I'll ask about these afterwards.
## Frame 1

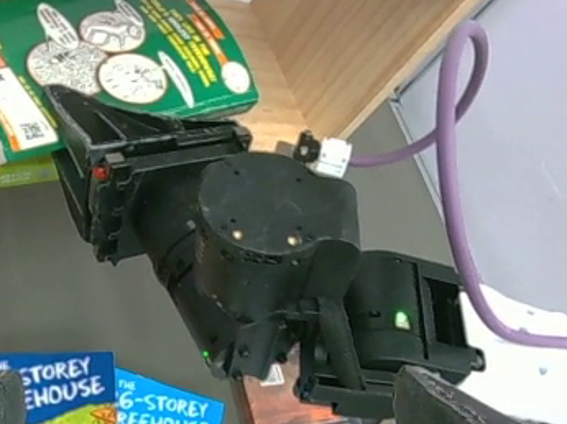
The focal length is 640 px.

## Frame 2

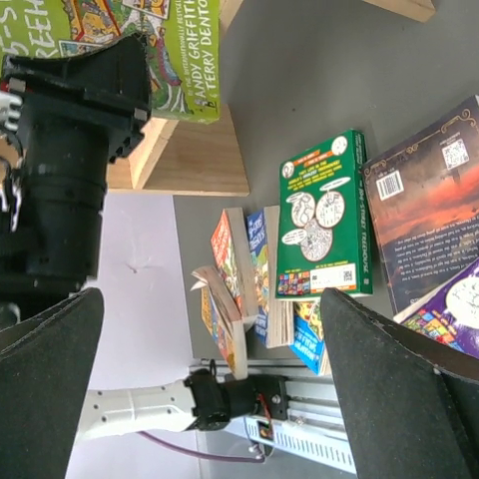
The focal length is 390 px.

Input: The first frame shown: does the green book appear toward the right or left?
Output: left
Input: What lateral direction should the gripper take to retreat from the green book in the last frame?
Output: left
